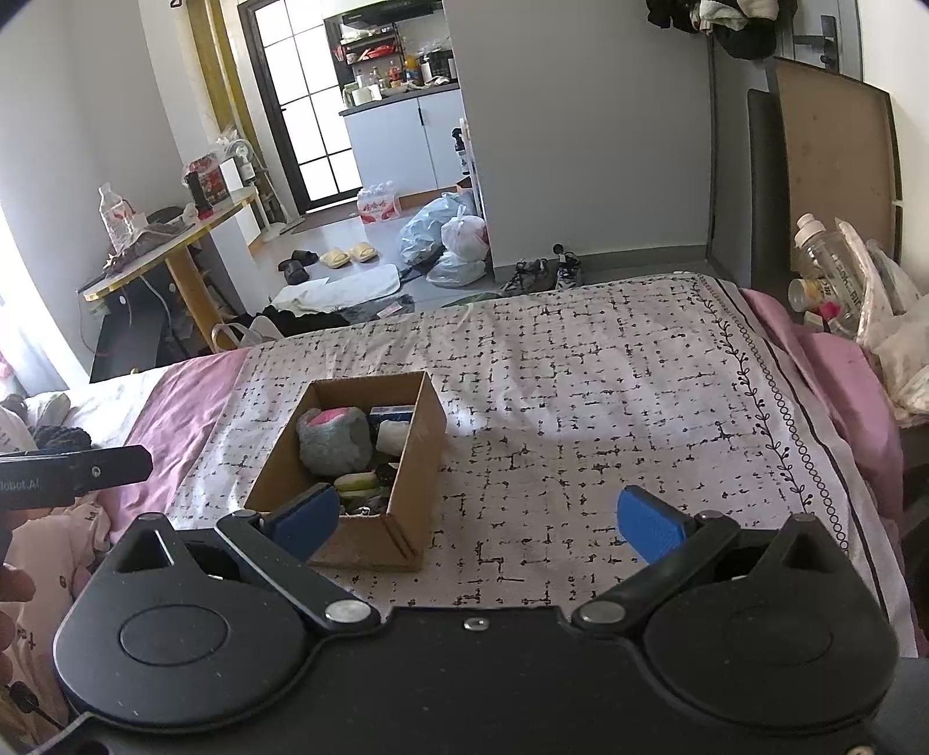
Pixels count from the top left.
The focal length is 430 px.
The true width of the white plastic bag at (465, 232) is 20 cm.
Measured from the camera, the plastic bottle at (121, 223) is 78 cm away.
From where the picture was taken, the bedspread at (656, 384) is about 52 cm away.
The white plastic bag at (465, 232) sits 161 cm from the camera.
